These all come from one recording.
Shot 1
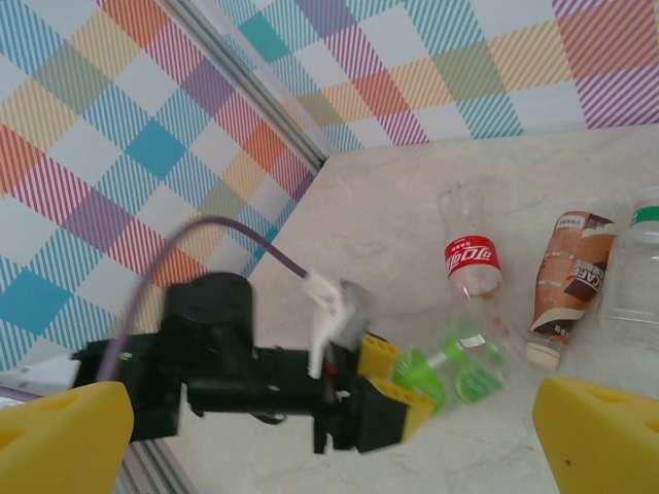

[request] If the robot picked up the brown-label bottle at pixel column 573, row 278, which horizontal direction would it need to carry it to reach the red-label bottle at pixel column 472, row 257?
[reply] left
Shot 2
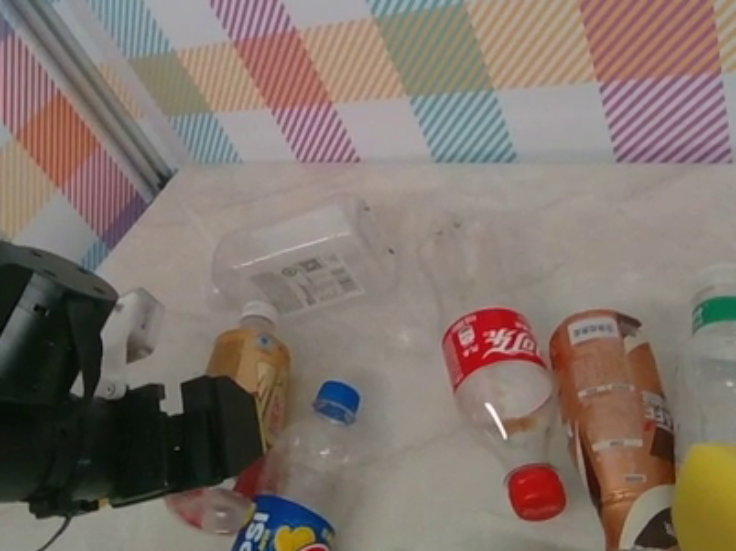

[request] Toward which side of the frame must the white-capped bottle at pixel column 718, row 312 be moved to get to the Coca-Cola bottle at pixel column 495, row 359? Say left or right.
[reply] left
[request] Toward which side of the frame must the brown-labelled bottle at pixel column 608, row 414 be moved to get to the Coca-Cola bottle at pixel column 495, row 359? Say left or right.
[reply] left
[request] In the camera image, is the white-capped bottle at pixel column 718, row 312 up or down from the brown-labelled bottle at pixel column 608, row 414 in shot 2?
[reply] up
